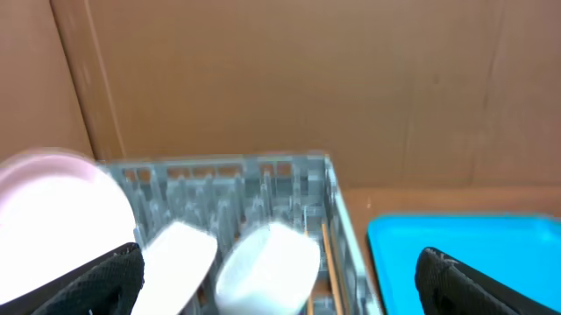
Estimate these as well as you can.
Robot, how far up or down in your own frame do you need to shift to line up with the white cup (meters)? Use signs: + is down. 0.124
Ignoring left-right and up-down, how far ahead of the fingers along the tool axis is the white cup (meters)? 0.104
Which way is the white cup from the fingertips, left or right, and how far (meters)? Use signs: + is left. 0.012
